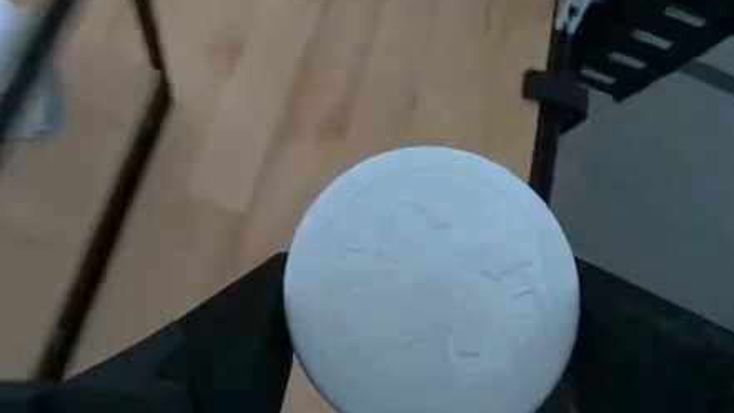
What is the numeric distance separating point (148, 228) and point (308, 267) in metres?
0.294

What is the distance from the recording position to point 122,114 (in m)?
0.321

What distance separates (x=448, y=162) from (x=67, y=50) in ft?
1.031

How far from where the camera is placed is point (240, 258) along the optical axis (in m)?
0.362

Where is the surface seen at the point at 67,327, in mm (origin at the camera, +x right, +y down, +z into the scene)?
(-178, 72, 324)

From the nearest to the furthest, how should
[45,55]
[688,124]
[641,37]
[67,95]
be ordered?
[45,55], [67,95], [641,37], [688,124]

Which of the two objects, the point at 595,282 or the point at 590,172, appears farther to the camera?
the point at 590,172

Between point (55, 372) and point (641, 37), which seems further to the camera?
point (641, 37)

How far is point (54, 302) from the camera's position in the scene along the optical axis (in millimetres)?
288

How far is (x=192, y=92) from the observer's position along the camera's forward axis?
38.3 centimetres

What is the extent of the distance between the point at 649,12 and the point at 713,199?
121.2cm

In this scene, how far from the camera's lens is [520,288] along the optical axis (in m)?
0.087

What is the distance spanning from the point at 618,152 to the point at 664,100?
27.1 centimetres

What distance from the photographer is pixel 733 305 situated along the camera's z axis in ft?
4.730

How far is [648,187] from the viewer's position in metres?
1.487

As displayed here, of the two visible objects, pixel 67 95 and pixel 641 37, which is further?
pixel 641 37

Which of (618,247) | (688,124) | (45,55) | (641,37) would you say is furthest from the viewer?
(688,124)

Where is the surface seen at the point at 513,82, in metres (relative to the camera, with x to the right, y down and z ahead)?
(0.124, -0.105, 0.449)

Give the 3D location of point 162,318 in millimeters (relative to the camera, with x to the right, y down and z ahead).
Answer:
(-128, 70, 342)

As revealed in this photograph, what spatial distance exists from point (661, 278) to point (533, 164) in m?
1.193

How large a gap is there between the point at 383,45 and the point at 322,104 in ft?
0.246

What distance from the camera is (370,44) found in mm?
427

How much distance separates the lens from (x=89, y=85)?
32.2 centimetres
